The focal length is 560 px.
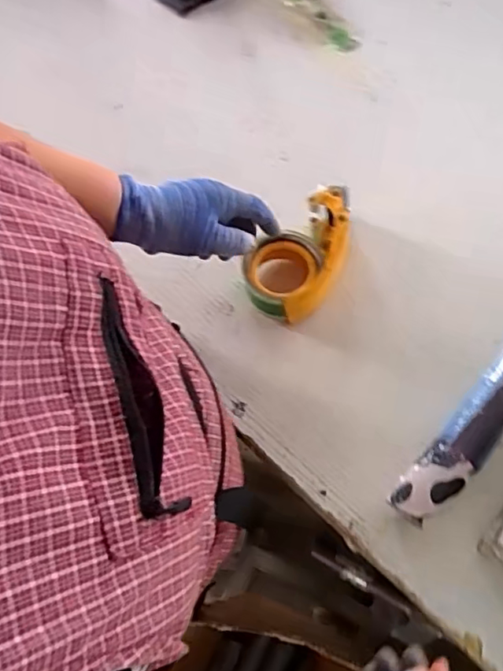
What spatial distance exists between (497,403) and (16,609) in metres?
0.448

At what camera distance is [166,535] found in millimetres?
293

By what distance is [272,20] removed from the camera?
781 mm

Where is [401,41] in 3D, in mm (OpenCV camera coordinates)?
(209, -394, 761)

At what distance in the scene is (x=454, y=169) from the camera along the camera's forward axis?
26.99 inches

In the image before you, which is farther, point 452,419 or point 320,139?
point 320,139

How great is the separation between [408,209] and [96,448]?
0.522 meters

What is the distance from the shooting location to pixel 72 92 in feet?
2.551

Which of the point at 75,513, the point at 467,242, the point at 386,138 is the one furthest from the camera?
the point at 386,138

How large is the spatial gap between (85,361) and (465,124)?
620 millimetres

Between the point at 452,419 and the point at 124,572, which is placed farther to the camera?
the point at 452,419

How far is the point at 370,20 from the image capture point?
0.768 metres

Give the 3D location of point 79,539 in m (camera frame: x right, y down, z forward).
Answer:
(-0.072, 0.089, 0.255)

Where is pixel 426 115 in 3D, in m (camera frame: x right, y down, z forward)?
(0.231, -0.283, 0.720)

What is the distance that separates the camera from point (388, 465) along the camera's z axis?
56.0cm

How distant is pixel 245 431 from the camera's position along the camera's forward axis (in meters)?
0.591

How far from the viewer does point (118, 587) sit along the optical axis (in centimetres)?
26.3

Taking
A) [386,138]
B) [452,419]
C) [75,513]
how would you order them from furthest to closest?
1. [386,138]
2. [452,419]
3. [75,513]

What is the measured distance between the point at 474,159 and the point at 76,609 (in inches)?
26.00

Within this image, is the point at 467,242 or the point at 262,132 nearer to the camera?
the point at 467,242

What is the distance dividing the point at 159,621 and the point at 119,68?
2.312ft

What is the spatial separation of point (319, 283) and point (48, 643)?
1.383ft

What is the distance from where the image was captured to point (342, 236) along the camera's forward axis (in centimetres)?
59.6
